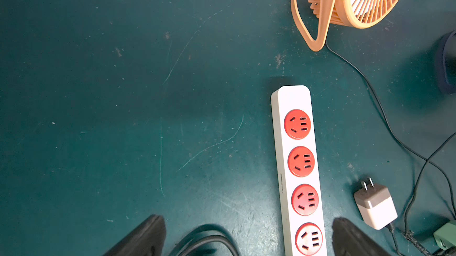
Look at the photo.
how much do we translate the arm in the plane normal to the approach direction to target the mint-green plug adapter near <454, 234>
Report lengths in inches. -> 12.3 inches right and 6.6 inches down, then it's aligned.
In which lateral direction, left or right, does the orange desk fan near <357, 4> sit relative to the gripper? -> Easy: right.
What is the forward (approach-axis) distance from the jaw tips to the mint-green plug adapter near <454, 234> (inches)? -> About 4.2 inches.
To aim the TCP right at the orange desk fan near <357, 4>, is that up or down in the image? -> Looks like up.
